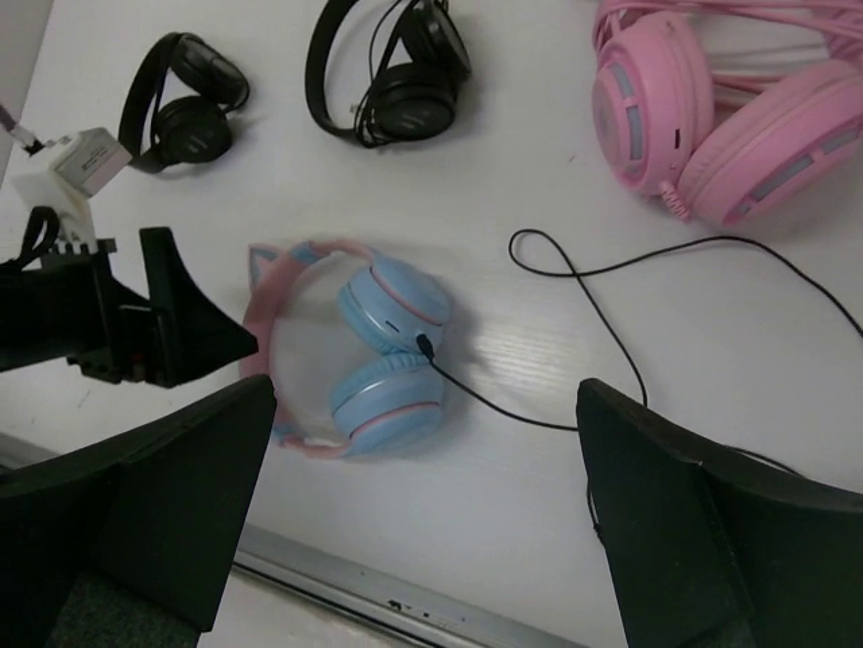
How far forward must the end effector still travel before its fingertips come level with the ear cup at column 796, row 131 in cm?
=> 16.3
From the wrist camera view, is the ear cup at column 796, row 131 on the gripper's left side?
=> no
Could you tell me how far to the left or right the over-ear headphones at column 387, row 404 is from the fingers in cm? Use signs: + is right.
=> -3.2
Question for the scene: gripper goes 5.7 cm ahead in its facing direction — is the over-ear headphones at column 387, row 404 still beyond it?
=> yes
